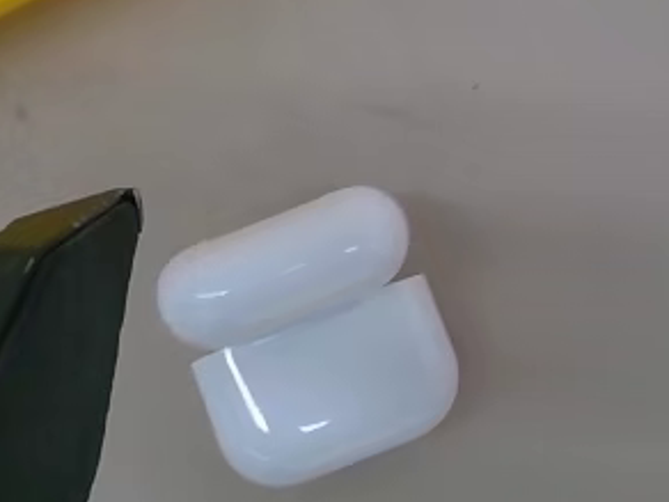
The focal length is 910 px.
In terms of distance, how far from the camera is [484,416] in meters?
0.183

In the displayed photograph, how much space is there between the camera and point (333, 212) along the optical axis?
0.175 metres

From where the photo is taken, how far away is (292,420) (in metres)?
0.179

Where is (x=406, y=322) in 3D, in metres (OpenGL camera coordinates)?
(0.015, -0.014, -0.184)

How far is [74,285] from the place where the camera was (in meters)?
0.081

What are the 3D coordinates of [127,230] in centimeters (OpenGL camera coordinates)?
(-2.3, 0.2, -9.9)

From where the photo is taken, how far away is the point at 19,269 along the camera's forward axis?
0.074m

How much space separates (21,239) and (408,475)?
12.1 cm

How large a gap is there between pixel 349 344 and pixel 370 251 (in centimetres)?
2.2

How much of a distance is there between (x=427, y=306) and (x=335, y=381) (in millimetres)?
24

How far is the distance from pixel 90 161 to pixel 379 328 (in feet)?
0.237

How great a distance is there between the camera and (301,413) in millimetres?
180

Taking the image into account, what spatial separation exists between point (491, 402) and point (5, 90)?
0.124 meters

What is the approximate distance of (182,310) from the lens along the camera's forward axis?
17.5 cm

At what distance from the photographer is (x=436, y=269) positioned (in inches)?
7.49

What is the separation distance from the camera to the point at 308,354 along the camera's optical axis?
0.605 ft

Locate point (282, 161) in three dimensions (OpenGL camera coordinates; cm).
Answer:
(-1.1, 2.0, -19.5)
